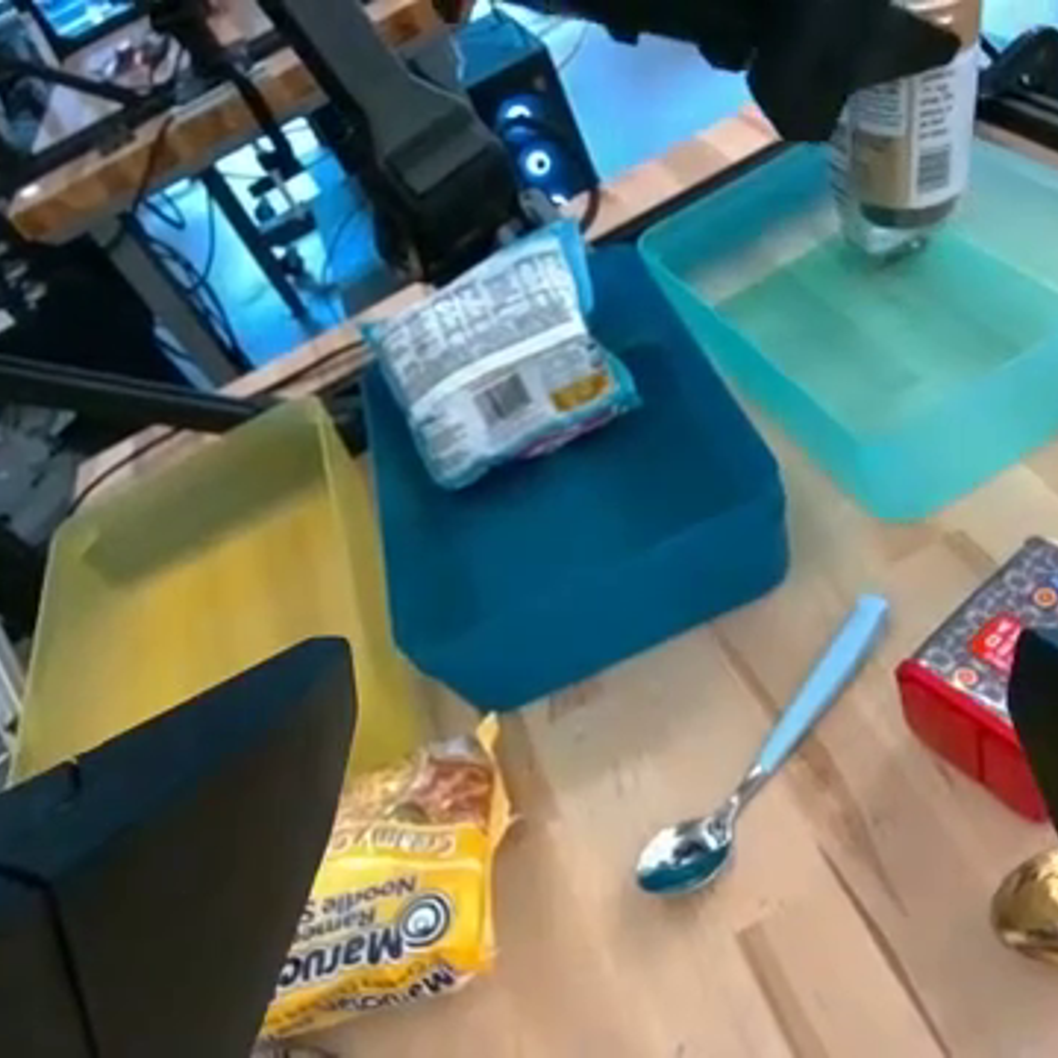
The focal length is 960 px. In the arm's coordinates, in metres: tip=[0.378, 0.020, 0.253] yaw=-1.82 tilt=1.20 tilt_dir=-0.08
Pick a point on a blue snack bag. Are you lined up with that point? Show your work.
Blue snack bag: pixel (506, 380)
Where the gripper would land if lowered vertically: below the image
Offset right in the image ≈ -0.159 m
Offset up in the image ≈ 0.379 m
Image right, in the arm's axes = (cos(yaw), sin(yaw)) = (cos(-1.82), sin(-1.82)) = (-0.247, -0.969)
Image up, in the arm's axes = (-sin(yaw), cos(yaw)) = (0.969, -0.247)
Move = offset right × image right + offset up × image up = -0.159 × (-0.247, -0.969) + 0.379 × (0.969, -0.247) = (0.407, 0.060) m
New position = tip + move = (0.378, 0.020) + (0.407, 0.060) = (0.785, 0.080) m
Length of the move = √(0.407² + 0.060²) = 0.411 m
Lined up (within 0.02 m)? 0.411 ≥ 0.02, so no
